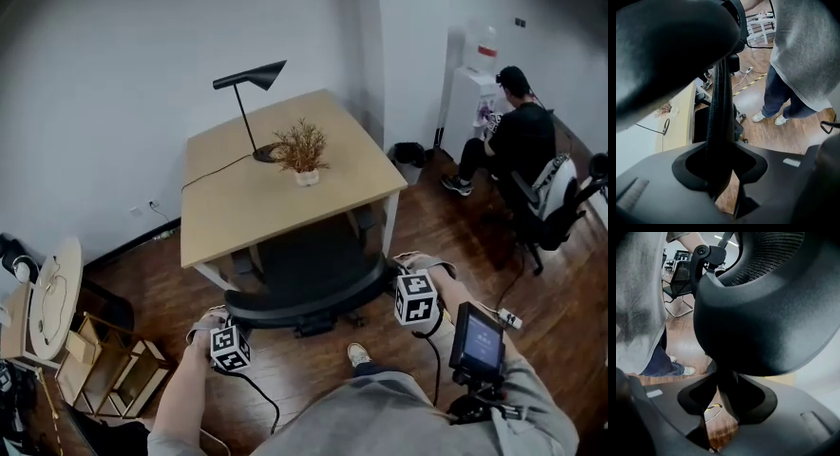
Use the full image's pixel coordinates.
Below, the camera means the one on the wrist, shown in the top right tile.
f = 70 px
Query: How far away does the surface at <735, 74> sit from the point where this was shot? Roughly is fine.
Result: Maybe 54 inches.
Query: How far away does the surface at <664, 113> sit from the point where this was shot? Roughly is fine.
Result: Maybe 15 inches.
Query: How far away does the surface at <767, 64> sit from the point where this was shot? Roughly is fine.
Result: Maybe 43 inches.
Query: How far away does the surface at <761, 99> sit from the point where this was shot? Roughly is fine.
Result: Maybe 37 inches.
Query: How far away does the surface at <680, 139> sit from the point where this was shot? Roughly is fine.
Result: Maybe 15 inches.
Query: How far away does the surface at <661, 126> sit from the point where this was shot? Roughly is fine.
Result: Maybe 24 inches.
